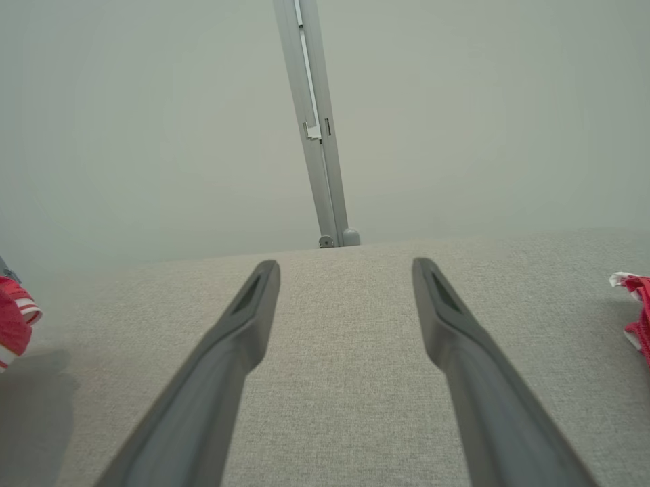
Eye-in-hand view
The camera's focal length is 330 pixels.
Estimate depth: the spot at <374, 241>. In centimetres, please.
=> Somewhere near 81.3 cm.
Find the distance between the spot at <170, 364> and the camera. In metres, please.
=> That's 0.318 m.
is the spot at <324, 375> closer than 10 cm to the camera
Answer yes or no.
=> no
